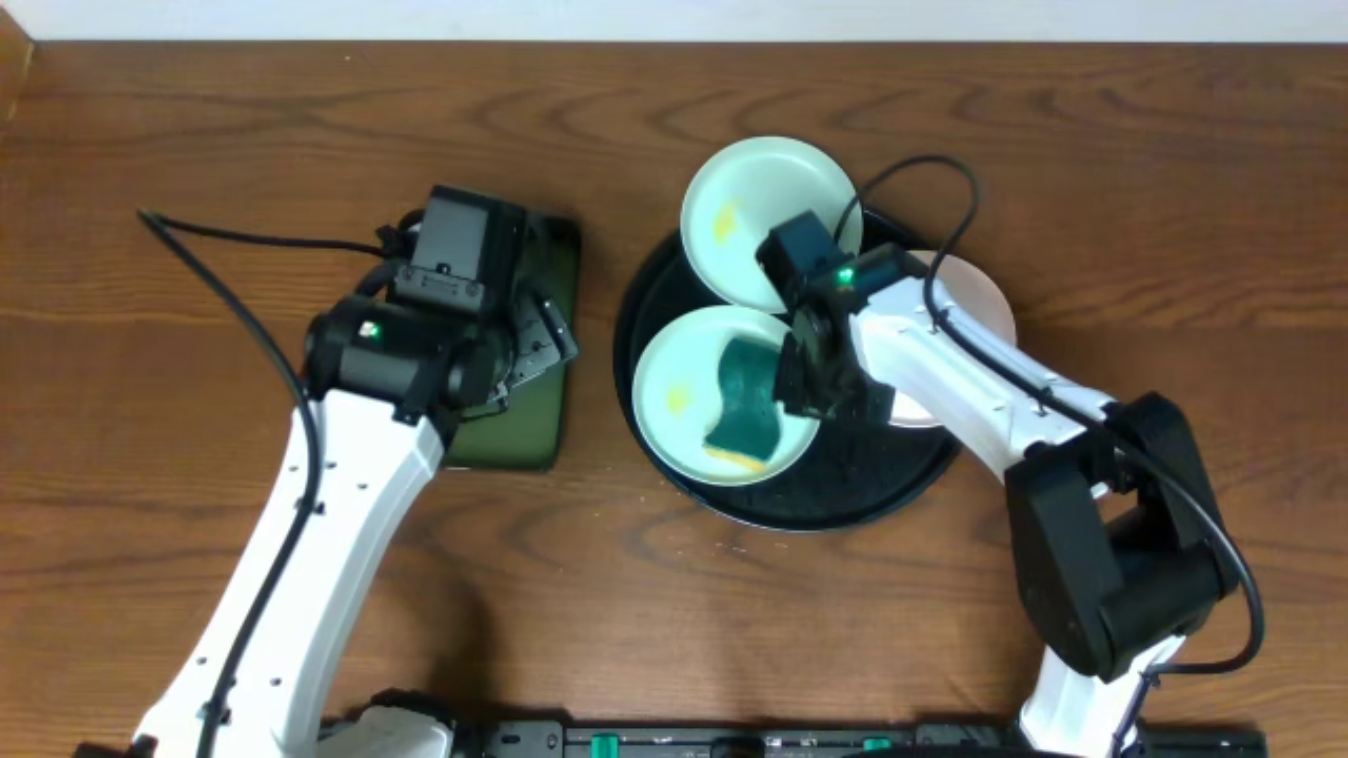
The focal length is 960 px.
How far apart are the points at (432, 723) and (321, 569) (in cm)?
29.4
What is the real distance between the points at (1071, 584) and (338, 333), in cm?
38.3
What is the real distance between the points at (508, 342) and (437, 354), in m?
0.149
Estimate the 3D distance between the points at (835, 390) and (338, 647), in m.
0.445
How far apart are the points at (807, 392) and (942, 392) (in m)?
0.257
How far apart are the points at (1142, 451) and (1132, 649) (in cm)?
10.1
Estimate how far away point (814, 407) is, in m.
0.812
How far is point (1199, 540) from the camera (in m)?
0.480
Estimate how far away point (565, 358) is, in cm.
68.2
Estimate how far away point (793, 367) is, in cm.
82.3
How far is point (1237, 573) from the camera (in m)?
0.488
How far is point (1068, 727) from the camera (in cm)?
61.7
